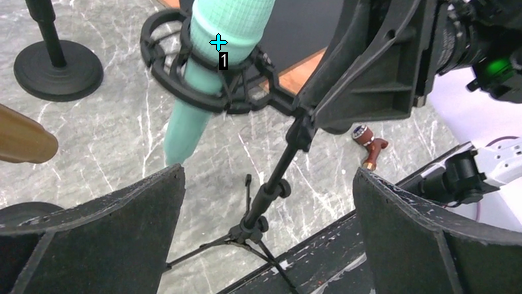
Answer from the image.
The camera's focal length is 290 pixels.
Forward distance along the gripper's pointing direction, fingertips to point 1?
Only counting the approach direction, point 1 is forward of the fingertip plane by 6.3cm.
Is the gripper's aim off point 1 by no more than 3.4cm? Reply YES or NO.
NO
